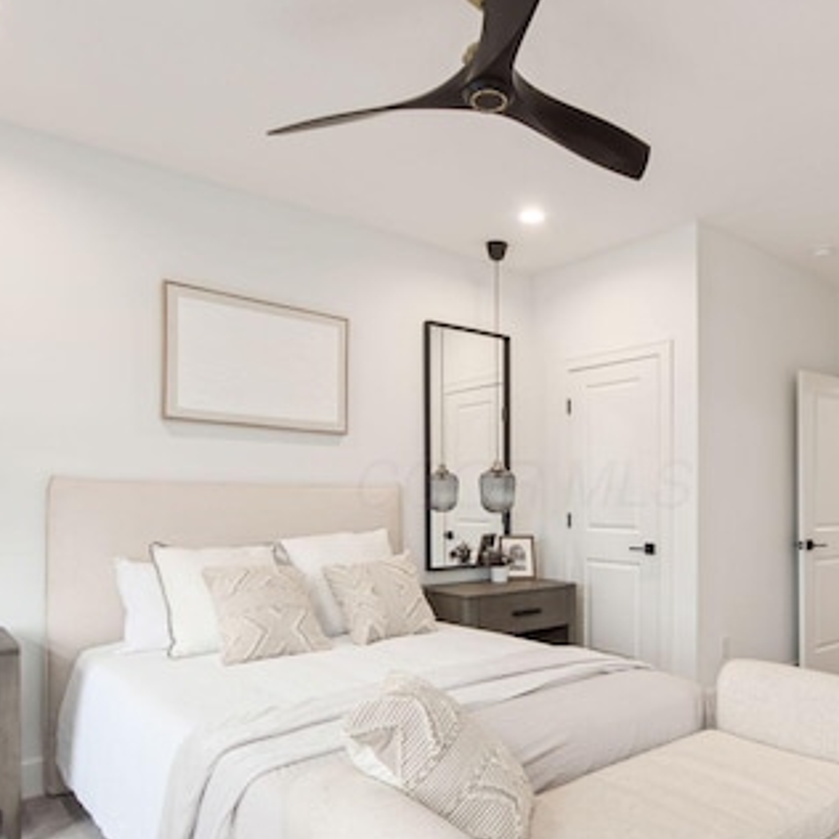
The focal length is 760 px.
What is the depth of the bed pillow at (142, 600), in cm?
288.1
